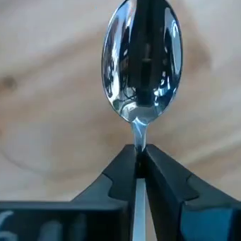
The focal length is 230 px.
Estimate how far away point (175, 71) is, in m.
0.103
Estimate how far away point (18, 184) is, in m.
0.131
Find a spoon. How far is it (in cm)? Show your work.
Pixel: (142, 56)
Endpoints: (102, 58), (180, 77)
Size in the image = √((180 - 102)² + (77 - 58)²) = 80 px
True size ≈ 3.7 cm
Distance = focal length · true size / size in the image = 230 · 3.7 / 80 = 10.6 cm
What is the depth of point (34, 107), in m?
0.130
